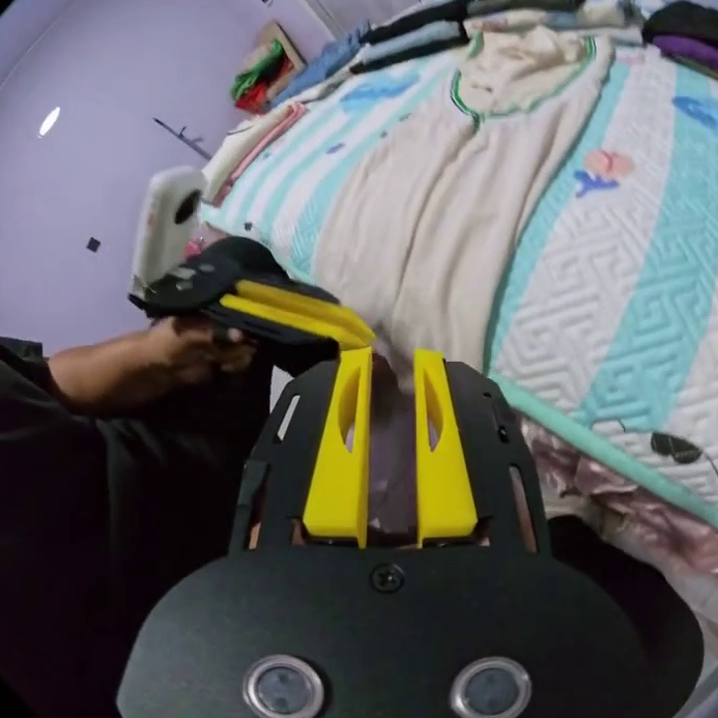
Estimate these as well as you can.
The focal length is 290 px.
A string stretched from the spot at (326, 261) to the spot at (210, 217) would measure 24 inches.
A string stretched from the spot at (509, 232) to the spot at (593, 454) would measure 8 inches.
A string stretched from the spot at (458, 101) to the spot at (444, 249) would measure 12 inches.
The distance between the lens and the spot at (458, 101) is 13 inches.
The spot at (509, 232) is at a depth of 8 inches.
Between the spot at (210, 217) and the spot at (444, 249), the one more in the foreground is the spot at (444, 249).
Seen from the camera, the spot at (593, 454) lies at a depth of 7 inches.
